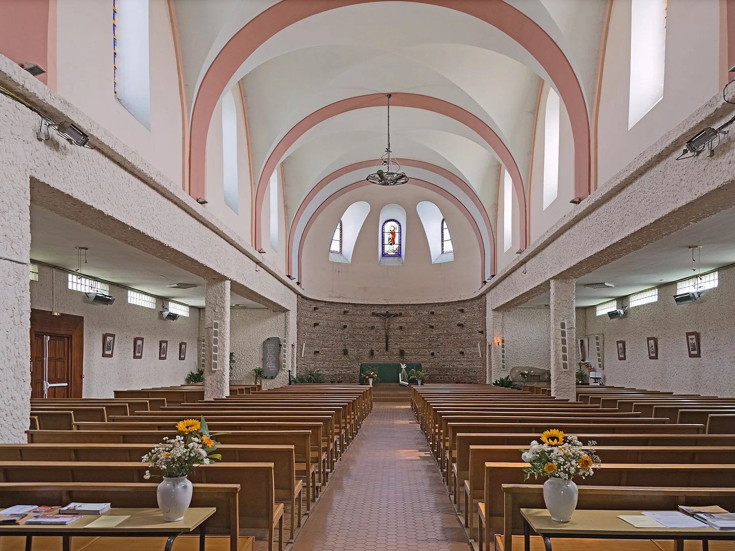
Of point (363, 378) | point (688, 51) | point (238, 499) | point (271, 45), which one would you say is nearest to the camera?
point (238, 499)

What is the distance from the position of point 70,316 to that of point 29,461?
10320mm

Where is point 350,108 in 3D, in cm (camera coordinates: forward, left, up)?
(1507, 44, 441)

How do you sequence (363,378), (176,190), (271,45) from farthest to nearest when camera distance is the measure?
1. (363,378)
2. (271,45)
3. (176,190)

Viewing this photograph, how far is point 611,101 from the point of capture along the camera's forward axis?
29.4ft

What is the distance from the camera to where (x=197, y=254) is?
9.91 m

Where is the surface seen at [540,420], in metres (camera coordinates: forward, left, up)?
(6.97, -2.13, -1.78)

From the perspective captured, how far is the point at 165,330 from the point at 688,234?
50.8 ft

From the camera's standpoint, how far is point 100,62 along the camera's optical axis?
7146mm

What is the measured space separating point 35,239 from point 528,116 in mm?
10804

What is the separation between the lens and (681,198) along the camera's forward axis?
6113 millimetres

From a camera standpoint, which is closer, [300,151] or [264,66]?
[264,66]

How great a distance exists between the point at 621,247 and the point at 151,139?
7.18 meters

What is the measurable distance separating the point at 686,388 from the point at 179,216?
500 inches

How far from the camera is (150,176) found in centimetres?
768

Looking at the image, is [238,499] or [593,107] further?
[593,107]

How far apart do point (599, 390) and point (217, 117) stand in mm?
11030

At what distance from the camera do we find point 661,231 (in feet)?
24.1

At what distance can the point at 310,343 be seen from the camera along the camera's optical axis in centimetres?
2271

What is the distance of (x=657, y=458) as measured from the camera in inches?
191

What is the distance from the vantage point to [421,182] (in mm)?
22396

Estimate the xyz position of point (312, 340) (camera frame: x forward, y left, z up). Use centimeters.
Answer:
(2284, 218, -258)

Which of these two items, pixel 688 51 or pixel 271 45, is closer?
pixel 688 51
